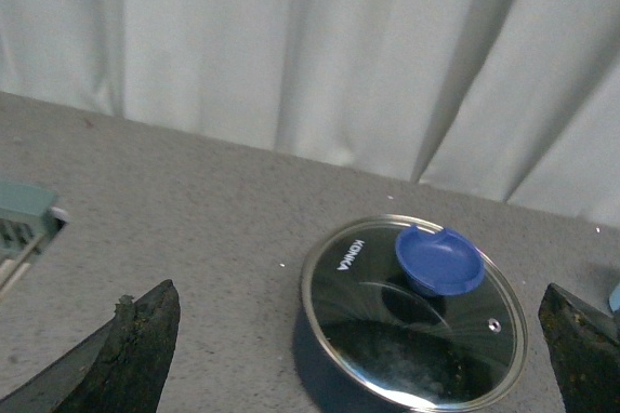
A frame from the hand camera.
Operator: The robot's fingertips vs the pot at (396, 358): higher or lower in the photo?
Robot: The robot's fingertips are higher in the photo.
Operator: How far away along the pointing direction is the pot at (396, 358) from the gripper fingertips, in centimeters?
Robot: The pot at (396, 358): 11.8 centimeters.
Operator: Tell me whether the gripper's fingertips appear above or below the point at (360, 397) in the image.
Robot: The gripper's fingertips appear above the point at (360, 397) in the image.
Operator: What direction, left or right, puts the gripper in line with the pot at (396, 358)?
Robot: Right!
